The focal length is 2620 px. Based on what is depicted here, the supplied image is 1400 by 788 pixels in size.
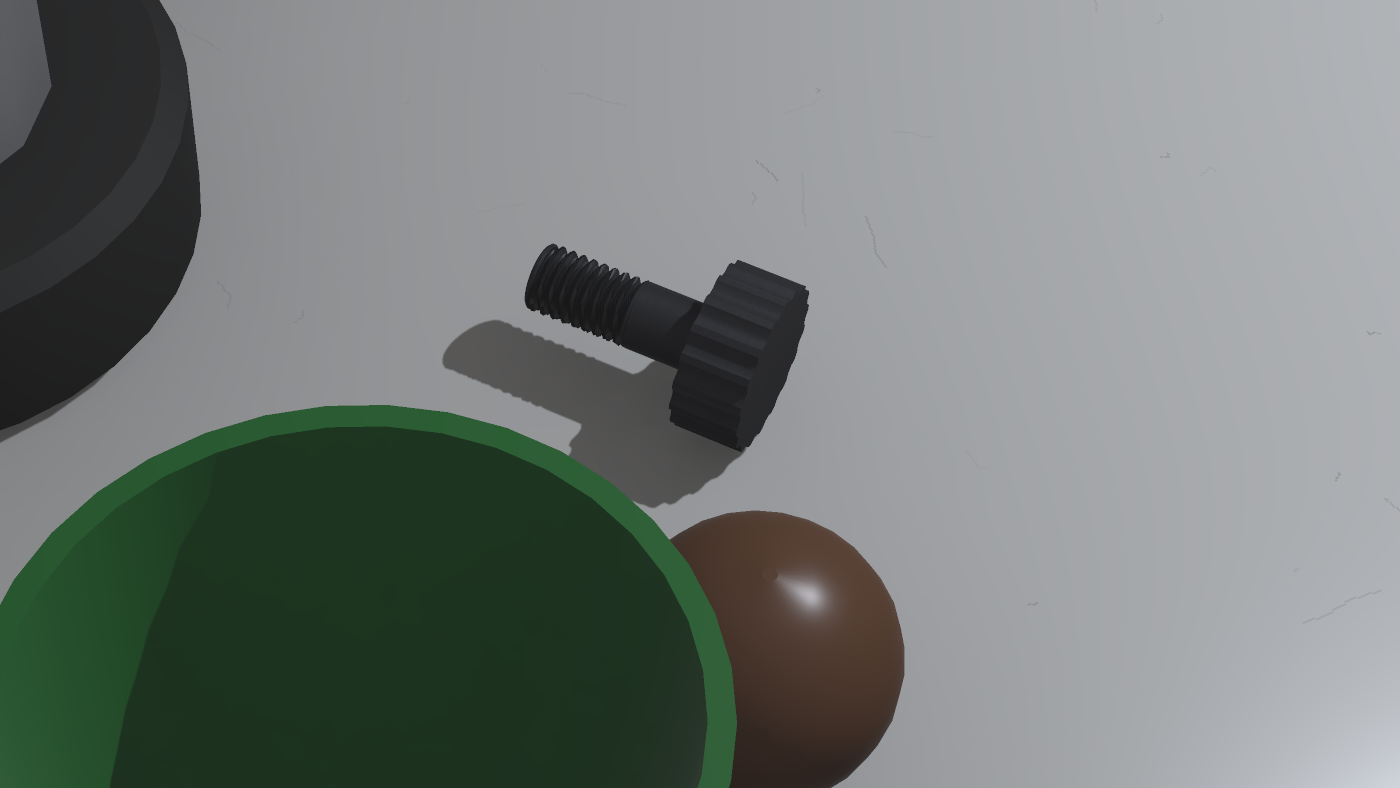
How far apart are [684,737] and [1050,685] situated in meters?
0.139

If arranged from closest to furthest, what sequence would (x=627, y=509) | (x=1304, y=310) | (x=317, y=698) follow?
(x=627, y=509) < (x=317, y=698) < (x=1304, y=310)

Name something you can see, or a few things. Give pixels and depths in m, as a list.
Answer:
- bolt [675,330]: 0.420 m

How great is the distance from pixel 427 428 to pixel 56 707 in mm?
50

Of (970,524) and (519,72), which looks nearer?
(970,524)

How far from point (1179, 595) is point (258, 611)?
0.563ft

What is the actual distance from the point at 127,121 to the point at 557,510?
162mm

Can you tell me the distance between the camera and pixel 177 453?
0.283 metres

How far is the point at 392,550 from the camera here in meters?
0.301

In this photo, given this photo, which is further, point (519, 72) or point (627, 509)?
point (519, 72)

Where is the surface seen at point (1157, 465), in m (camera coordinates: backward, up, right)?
(-0.434, -0.012, 0.076)

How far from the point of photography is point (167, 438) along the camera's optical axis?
1.390ft

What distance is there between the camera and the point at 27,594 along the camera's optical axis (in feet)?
0.886

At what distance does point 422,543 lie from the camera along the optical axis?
0.300 metres

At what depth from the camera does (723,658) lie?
27.1 cm

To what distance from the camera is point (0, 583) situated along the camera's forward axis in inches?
15.91

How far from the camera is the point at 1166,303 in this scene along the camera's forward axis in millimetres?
457

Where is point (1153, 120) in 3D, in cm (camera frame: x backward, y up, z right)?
(-48.5, 5.1, 8.4)
